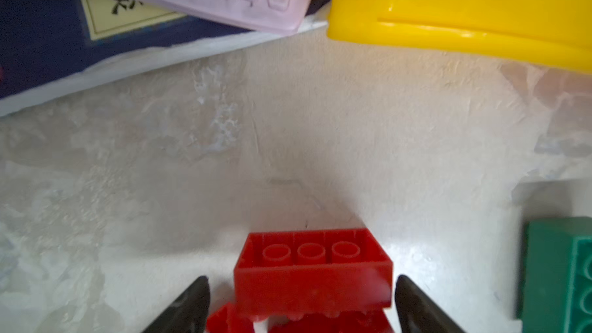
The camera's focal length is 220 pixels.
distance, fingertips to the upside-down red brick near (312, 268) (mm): 13
